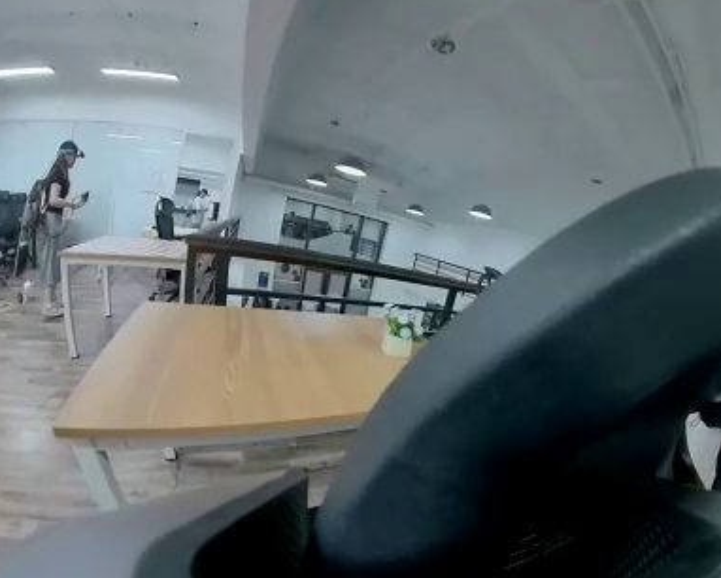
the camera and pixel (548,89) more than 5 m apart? No
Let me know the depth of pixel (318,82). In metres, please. 4.254 m
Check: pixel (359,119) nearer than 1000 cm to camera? Yes
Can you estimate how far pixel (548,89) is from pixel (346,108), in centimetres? 337.9 cm
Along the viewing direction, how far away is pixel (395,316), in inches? 40.1 in
